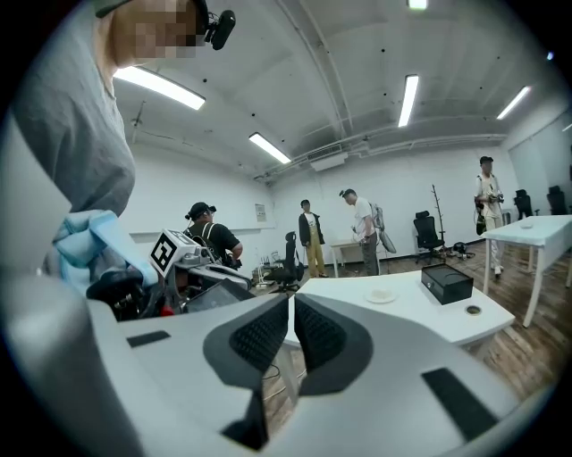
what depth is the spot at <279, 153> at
2.521 m
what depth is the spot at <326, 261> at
3.581 m
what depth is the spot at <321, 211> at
3.657 m
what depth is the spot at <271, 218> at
4.302 m
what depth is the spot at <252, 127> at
2.280 m
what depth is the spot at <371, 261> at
1.789 m
